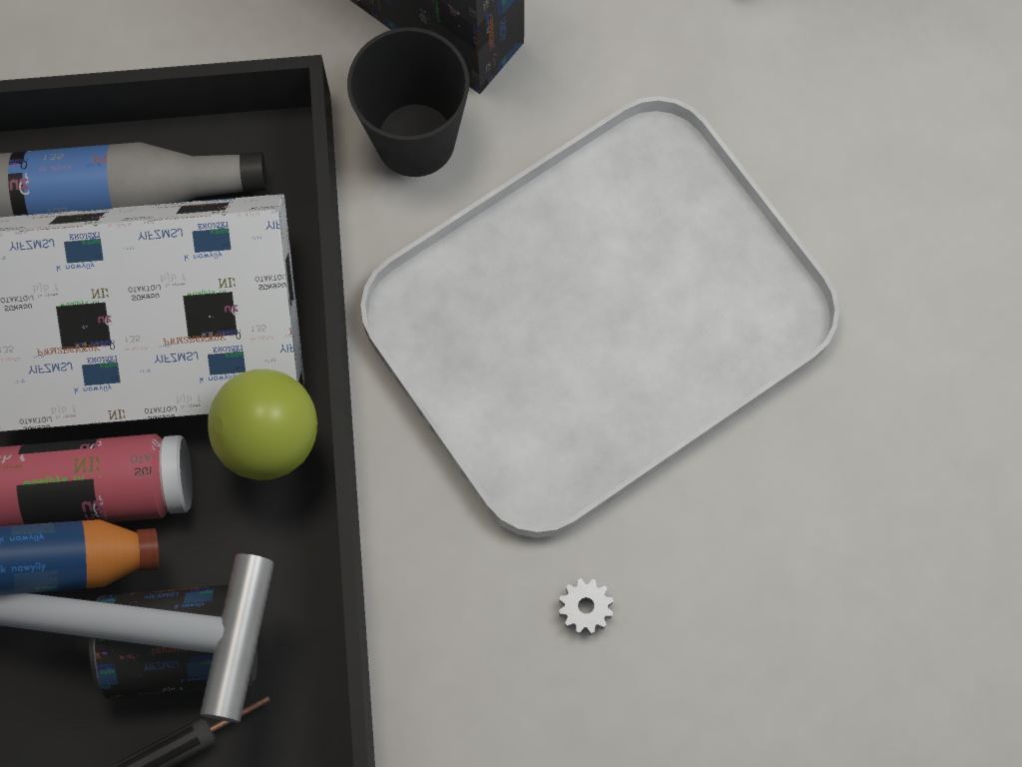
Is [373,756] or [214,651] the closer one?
[214,651]

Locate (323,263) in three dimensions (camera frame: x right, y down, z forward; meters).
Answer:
(-0.139, -0.089, 1.376)

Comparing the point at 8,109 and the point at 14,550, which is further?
the point at 8,109

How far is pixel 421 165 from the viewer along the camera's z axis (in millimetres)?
1441

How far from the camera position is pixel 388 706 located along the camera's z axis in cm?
136.3

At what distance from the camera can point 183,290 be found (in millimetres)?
1338

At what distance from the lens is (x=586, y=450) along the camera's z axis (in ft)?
4.630

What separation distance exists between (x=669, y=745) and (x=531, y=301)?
35.5 cm

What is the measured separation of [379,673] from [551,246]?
35.8cm

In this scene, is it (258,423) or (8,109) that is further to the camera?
(8,109)

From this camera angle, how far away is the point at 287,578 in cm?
138.5

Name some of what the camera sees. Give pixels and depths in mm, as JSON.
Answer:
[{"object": "cup", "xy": [409, 98], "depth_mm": 1477}]

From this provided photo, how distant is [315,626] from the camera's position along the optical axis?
137.6cm

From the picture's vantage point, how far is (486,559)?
1.392 m

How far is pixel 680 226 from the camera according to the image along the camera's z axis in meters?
1.460

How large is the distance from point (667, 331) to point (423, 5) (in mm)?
312

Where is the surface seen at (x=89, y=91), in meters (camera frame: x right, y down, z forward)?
(-0.325, -0.225, 1.425)

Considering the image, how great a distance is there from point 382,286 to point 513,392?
134 millimetres
